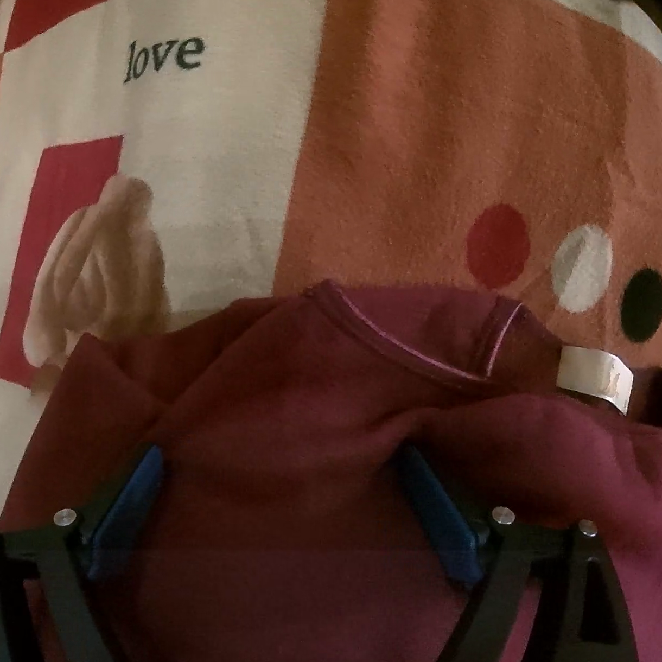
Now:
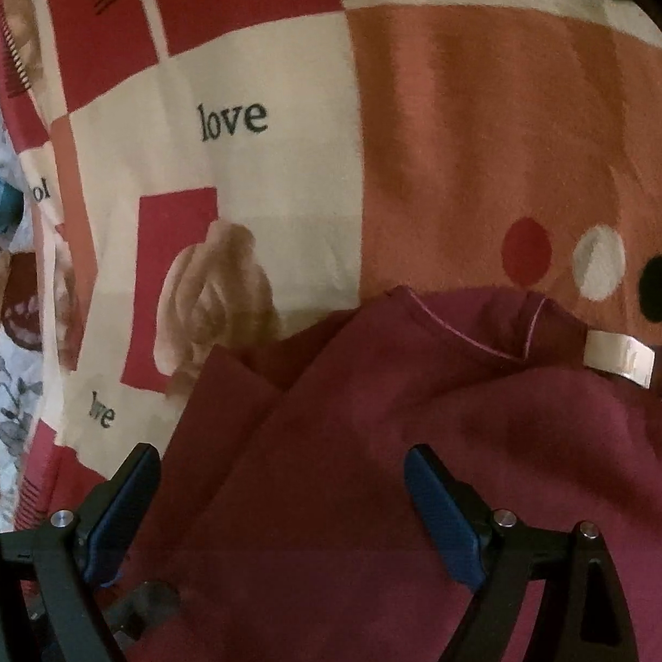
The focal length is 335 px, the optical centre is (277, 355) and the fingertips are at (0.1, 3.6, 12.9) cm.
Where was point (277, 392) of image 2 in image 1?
[150, 400]
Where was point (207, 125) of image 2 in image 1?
[134, 62]
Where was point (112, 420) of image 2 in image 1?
out of view
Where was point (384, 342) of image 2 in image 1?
[302, 342]
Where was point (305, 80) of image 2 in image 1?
[260, 16]
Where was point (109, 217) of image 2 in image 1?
[8, 173]
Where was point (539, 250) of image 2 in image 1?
[515, 246]
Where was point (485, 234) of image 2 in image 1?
[448, 218]
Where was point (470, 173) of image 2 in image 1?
[440, 142]
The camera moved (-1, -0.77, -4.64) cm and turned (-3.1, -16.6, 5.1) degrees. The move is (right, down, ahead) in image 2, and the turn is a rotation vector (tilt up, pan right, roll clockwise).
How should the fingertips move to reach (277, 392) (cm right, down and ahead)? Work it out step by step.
In image 1: (150, 400)
Lens distortion: too large to triangulate
Estimated depth ≈ 17.5 cm
Right of the camera = (x - centre x) × depth / focal length = (277 - 277) × 17.5 / 335 = 0.0 cm
Down from the camera = (y - centre y) × depth / focal length = (392 - 355) × 17.5 / 335 = 1.9 cm
From the fingertips = (right, down, depth) - fingertips = (0.0, 1.9, 17.5) - (0.1, 3.6, 12.9) = (-0.1, -1.7, 4.6) cm
Is that point where the fingertips would close? no
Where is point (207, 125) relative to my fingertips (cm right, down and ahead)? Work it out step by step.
In image 1: (134, 62)
Lens distortion: too large to triangulate
Estimated depth ≈ 16.4 cm
Right of the camera ≈ -4.2 cm
Down from the camera ≈ -13.9 cm
From the fingertips = (right, down, depth) - fingertips = (-4.2, -13.9, 16.4) - (0.1, 3.6, 12.9) = (-4.3, -17.5, 3.5) cm
Is that point where the fingertips would close? no
